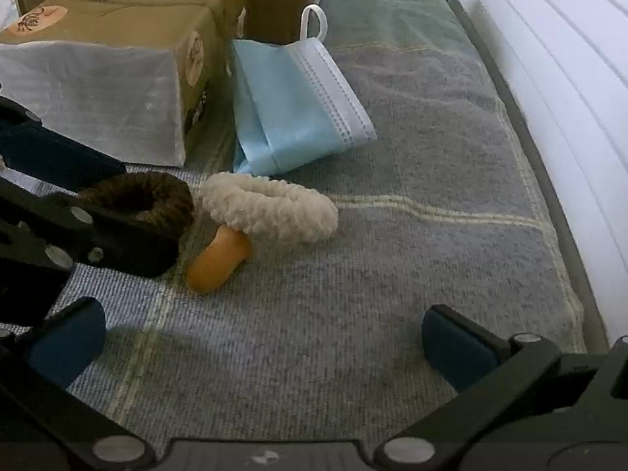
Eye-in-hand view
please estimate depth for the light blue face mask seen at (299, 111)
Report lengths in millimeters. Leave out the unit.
198

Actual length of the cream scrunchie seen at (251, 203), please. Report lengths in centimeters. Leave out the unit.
4.9

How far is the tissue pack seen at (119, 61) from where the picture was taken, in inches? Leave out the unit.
7.2

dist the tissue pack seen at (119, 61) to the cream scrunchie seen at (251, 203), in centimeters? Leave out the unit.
8.0

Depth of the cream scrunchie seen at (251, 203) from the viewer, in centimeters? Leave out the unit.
15.9

